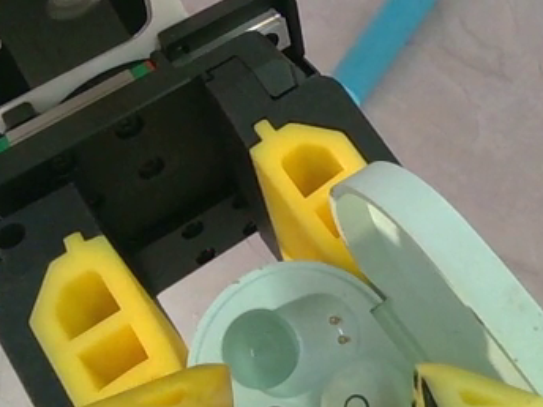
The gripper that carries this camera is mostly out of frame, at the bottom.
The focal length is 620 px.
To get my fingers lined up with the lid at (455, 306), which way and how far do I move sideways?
About 0.018 m to the right.
